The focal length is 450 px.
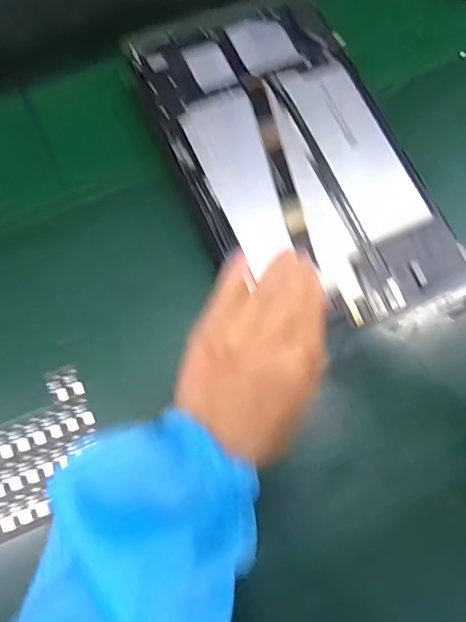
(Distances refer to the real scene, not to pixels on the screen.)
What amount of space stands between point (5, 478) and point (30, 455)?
0.060 feet

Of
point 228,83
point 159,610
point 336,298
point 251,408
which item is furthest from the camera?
point 228,83

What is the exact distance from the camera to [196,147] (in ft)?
1.031

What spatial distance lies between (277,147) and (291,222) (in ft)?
0.186

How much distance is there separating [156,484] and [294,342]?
0.317 ft

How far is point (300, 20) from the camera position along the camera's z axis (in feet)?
1.123

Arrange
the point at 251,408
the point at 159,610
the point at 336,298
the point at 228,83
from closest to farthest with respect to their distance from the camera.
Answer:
1. the point at 159,610
2. the point at 251,408
3. the point at 336,298
4. the point at 228,83

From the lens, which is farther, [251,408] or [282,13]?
[282,13]

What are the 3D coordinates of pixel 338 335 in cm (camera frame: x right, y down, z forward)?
(6.6, 1.5, 28.4)

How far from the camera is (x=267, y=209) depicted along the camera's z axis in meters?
0.306

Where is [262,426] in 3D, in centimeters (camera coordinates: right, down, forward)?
(1.5, 6.0, 23.3)

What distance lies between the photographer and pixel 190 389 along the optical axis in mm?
244

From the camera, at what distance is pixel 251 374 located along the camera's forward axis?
228 millimetres

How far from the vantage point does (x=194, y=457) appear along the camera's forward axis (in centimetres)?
22.9

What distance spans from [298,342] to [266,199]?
0.386 feet

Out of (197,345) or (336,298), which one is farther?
(336,298)

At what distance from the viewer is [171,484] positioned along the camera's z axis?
0.713 ft

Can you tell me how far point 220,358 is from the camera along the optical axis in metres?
0.237

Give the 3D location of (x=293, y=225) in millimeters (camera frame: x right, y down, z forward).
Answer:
(41, -57, 304)

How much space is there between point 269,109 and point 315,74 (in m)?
0.048

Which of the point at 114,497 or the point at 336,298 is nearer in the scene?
the point at 114,497

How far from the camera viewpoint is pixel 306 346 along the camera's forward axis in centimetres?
23.2

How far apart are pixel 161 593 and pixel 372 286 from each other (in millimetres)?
208
